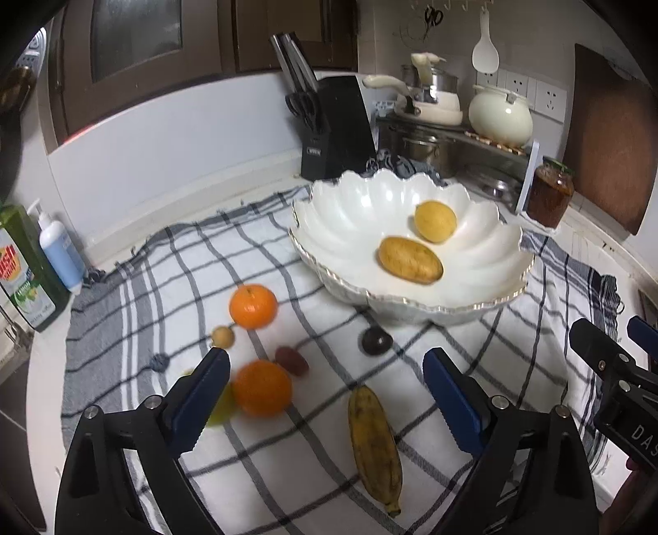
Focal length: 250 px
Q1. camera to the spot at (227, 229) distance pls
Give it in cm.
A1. The camera is 38.4 cm from the spot at (227, 229).

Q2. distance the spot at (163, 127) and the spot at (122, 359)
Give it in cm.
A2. 38.9 cm

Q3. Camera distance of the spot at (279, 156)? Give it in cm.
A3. That's 51.4 cm.

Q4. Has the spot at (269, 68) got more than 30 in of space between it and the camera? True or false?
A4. false

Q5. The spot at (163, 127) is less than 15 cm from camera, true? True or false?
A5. false

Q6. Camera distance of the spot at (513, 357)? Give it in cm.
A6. It's 20.0 cm away.

